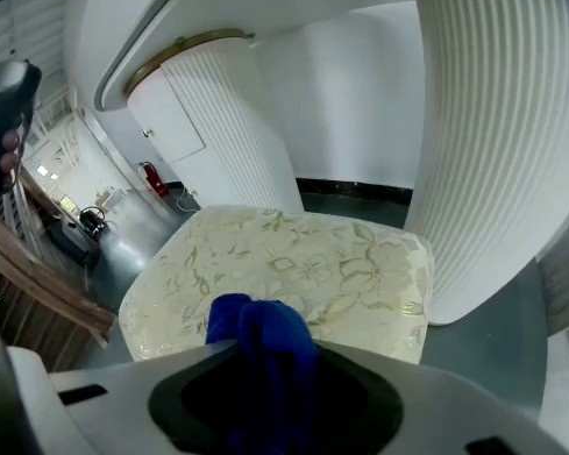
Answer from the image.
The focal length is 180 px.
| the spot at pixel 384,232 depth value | 0.149 m |
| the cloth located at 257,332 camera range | 0.086 m |
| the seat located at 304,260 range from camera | 0.150 m |
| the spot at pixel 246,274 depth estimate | 0.156 m |
